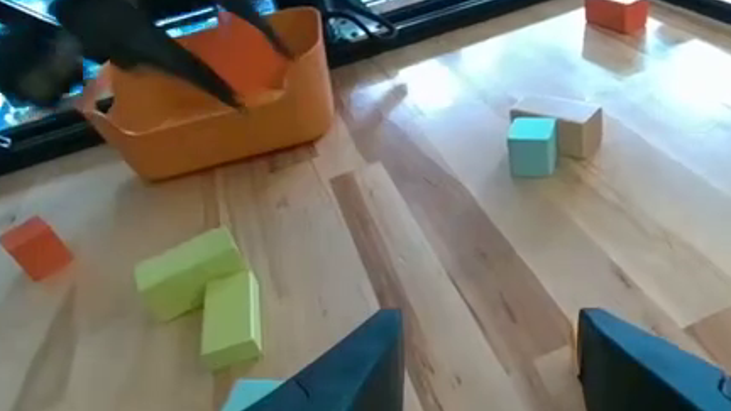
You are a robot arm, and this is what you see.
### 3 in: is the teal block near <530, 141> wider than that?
no

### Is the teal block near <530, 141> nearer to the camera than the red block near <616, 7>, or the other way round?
the teal block

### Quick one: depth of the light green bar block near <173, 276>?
0.326 m

